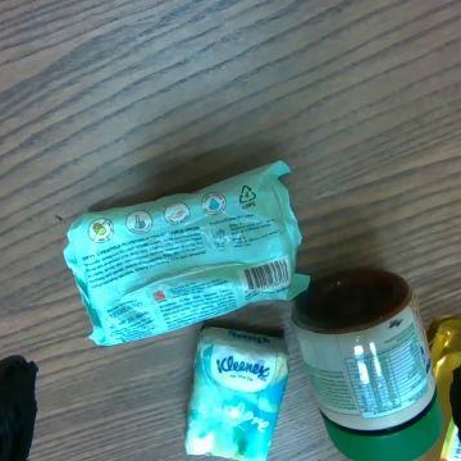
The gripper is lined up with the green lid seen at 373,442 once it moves 0.060 m to the right and 0.114 m down.
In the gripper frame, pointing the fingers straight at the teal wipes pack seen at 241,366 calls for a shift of 0.008 m to the left and 0.095 m down.
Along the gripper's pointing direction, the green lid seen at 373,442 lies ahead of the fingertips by 0.074 m.
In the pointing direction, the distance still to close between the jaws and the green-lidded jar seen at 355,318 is 0.094 m.
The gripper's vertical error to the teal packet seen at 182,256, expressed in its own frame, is 0.032 m down.
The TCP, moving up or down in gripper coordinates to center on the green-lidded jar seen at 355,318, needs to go 0.052 m down.
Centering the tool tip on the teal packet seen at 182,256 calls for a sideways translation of 0.038 m to the left.
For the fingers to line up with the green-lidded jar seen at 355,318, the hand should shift 0.049 m to the right.
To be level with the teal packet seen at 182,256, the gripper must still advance 0.119 m.
